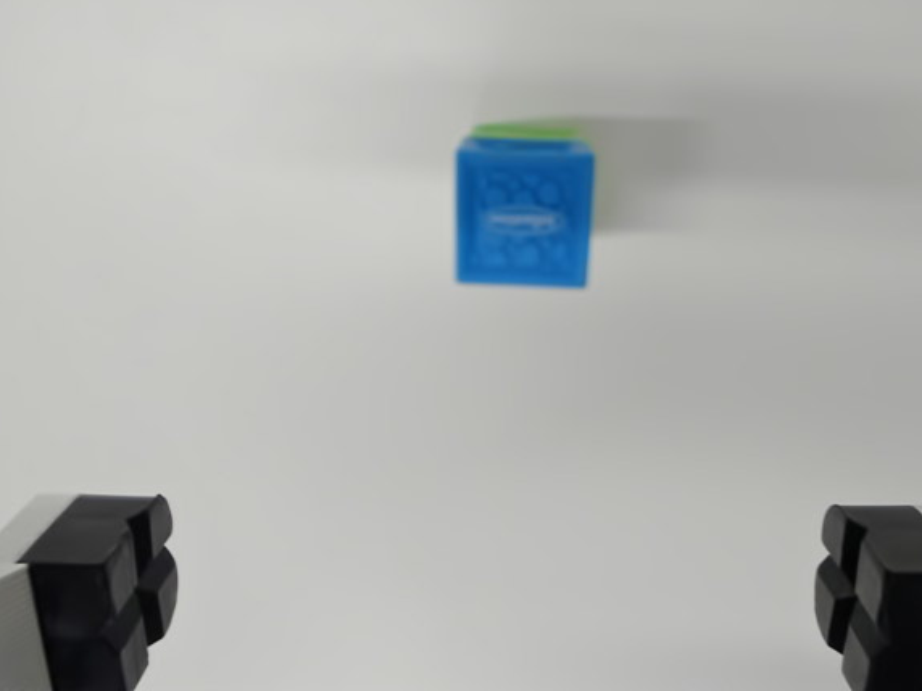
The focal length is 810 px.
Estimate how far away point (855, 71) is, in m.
0.399
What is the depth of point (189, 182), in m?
0.422
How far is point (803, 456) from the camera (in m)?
0.457
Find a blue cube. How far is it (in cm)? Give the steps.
Position in the image: (524, 190)
Edge pixels: (458, 210), (590, 214)
Apparent span = sqrt((590 - 458)^2 + (214 - 210)^2) = 132 px
Real span ≈ 5.2 cm
Depth = focal length * real span / apparent span = 810 * 5.2 / 132 = 31.9 cm
